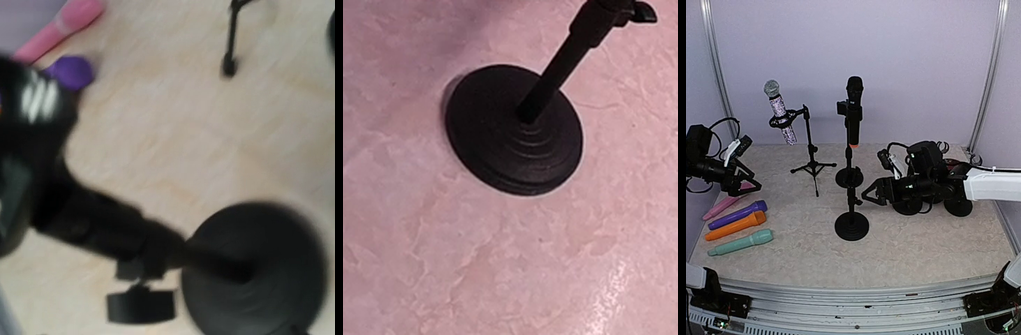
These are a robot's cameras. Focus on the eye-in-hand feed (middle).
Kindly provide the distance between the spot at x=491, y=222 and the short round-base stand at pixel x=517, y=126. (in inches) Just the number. 3.0
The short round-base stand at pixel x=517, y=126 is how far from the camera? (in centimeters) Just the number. 40.1
